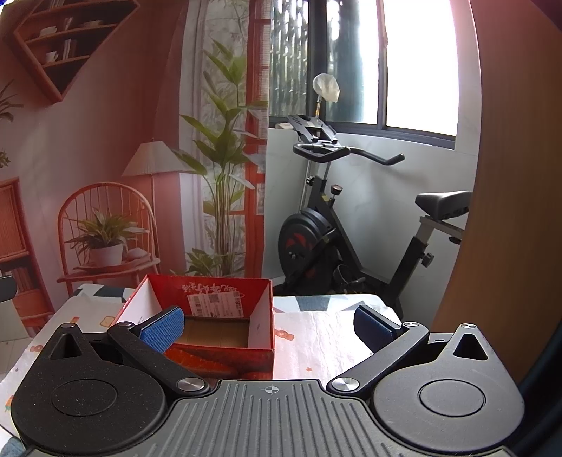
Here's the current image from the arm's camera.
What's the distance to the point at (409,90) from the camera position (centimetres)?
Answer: About 109.5 cm.
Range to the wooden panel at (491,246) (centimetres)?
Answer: About 37.4 cm.
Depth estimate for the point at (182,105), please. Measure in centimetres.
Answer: About 86.2 cm.
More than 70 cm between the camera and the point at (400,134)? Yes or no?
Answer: Yes.
